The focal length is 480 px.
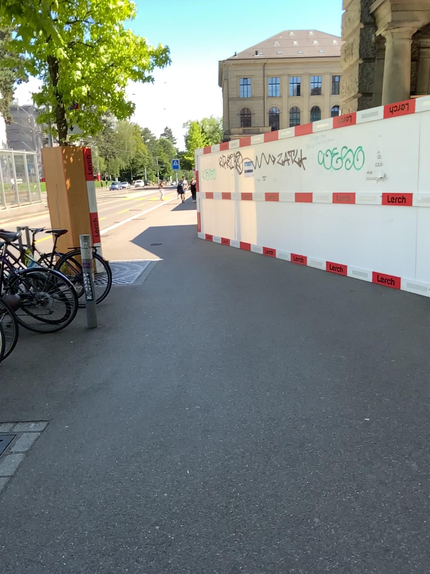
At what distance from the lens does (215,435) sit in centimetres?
273

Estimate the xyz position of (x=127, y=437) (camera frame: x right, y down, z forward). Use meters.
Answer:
(-0.51, 0.88, 2.77)

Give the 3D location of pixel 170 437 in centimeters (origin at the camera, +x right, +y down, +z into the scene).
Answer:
(-26, 87, 274)

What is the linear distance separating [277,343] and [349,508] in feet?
6.93

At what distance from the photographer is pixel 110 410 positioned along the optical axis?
311 cm

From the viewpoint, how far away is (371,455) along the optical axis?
96.5 inches

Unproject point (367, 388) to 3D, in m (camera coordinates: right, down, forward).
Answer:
(1.02, 0.69, 3.21)

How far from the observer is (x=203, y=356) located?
155 inches

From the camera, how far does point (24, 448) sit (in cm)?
272

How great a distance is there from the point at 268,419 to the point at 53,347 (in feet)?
7.48

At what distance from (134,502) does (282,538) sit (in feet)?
2.30

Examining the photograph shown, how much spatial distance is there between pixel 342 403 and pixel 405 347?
3.84ft

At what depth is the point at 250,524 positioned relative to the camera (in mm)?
2020

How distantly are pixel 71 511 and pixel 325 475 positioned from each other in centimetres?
120

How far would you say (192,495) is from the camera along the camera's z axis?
2.22 m

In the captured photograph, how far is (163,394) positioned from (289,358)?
108 centimetres

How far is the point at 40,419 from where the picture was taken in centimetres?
305

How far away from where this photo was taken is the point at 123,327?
4770mm
